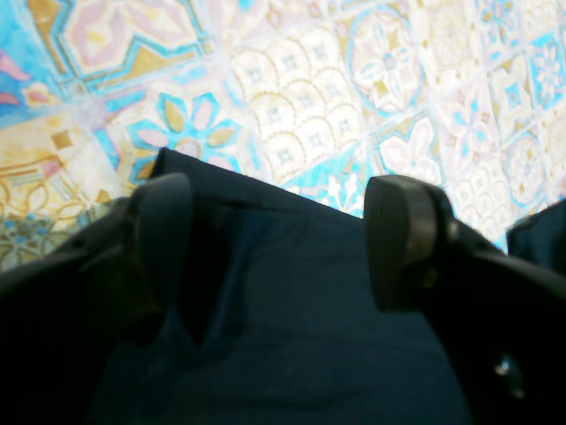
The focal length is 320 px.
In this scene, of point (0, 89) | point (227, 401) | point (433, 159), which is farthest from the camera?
point (433, 159)

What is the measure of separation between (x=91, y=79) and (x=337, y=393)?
26.4cm

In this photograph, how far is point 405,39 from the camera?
266mm

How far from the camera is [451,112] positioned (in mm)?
296

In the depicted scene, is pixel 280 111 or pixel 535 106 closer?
pixel 280 111

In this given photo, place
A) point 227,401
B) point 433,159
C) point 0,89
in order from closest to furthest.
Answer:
point 0,89, point 227,401, point 433,159

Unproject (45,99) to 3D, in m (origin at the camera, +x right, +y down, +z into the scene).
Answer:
(-0.116, -0.055, 0.158)

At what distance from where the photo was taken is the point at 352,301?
0.795 feet

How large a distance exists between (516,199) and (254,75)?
0.323 metres

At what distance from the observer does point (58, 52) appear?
160mm

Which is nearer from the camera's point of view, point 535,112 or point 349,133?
point 349,133

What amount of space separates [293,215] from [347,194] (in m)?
0.052

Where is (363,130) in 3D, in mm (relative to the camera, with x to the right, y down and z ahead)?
(63, -64, 249)

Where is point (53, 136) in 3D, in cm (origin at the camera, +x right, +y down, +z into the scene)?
(-11.4, -3.8, 16.0)

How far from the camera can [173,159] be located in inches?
7.26

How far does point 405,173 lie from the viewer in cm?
27.1

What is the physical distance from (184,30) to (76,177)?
0.334 feet

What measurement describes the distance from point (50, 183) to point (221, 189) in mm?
86

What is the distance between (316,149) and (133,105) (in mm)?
119

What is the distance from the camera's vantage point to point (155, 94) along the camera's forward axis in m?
0.180

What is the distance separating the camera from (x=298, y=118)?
0.730 feet

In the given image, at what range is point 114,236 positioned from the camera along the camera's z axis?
0.075m

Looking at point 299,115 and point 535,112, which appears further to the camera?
point 535,112
